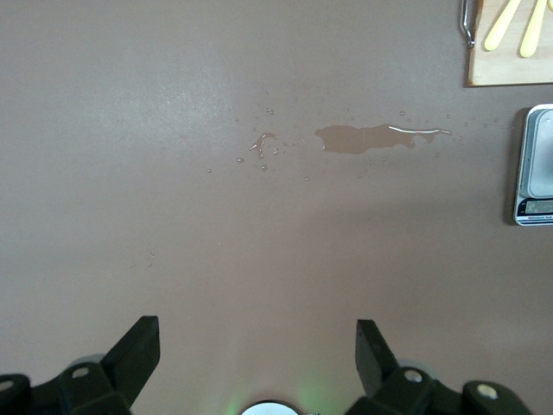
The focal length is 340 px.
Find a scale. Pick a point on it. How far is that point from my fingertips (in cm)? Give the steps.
Where the fingertips would meet: at (258, 337), depth ≈ 16.4 cm
Scale: at (534, 188), depth ≈ 55.1 cm
Ahead = object depth − fingertip depth = 55.1 − 16.4 = 38.7 cm
Right of the fingertips ≈ 43.4 cm
Down from the fingertips ≈ -10.1 cm
Distance = √(ahead² + right² + down²) = √(38.7² + 43.4² + (-10.1)²) = 59.0 cm
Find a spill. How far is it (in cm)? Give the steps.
Location: (340, 138)
Edge pixels: (382, 124), (383, 147)
Size in the image = √((383 − 382)² + (147 − 124)²) = 23 px
Physical size ≈ 3.7 cm
Distance = focal length × physical size / size in the image = 340 × 3.7 / 23 = 54.7 cm
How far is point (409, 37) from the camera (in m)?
0.530
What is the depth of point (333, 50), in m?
0.536
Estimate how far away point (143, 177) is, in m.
0.588
